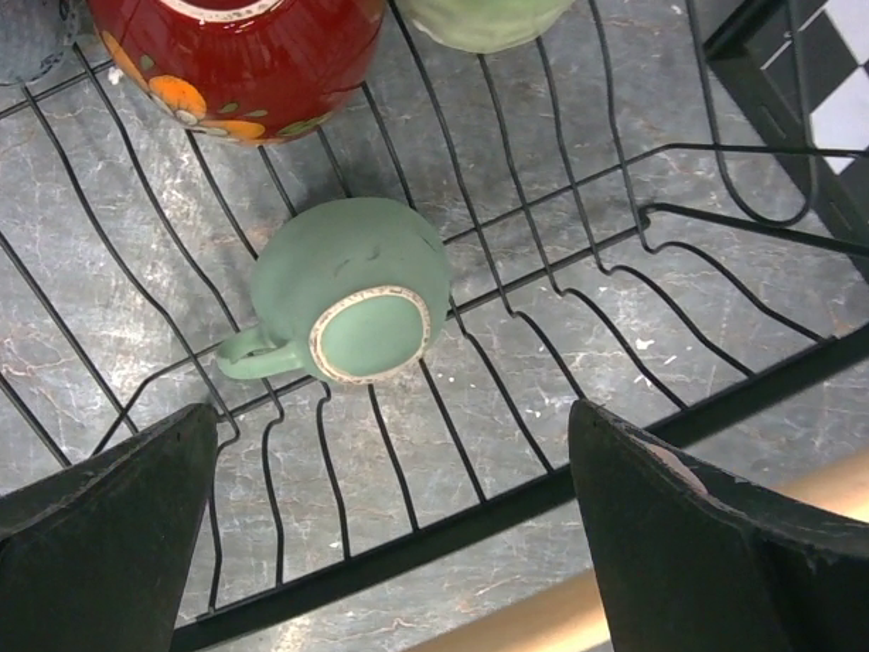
[request] Along the gripper's axis, how far is the green mug ahead of the jaws in cm?
[reply] 8.6 cm
[request] If you want to line up with the green mug, is it a left or a right move?
[reply] left
